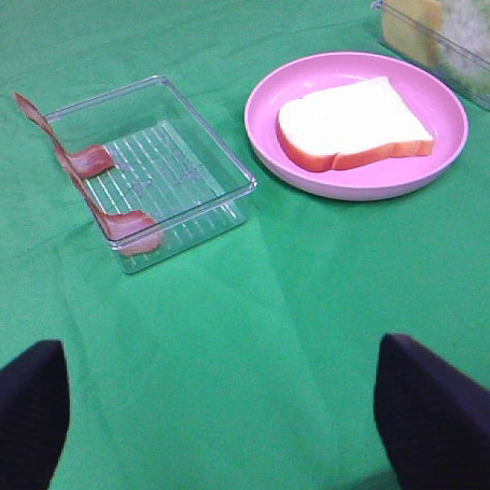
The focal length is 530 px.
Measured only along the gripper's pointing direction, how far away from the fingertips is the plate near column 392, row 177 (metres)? 0.380 m
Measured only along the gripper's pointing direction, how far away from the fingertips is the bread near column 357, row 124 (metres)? 0.416 m
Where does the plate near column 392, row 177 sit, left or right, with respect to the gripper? right
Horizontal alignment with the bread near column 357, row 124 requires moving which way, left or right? right
